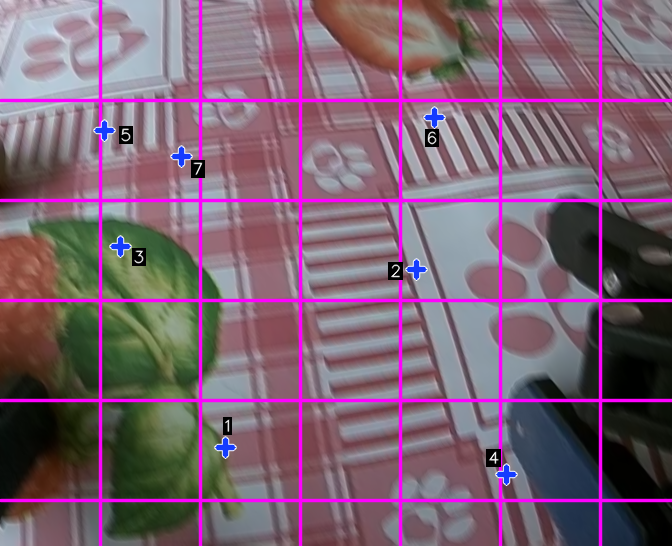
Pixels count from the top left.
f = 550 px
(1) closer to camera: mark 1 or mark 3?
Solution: mark 1
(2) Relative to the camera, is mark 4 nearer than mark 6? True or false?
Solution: true
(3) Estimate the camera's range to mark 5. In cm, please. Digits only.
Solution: 15.4
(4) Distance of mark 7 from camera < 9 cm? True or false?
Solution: false
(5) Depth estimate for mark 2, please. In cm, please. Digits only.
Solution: 13.8
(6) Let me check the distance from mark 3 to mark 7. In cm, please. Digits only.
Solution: 3.4
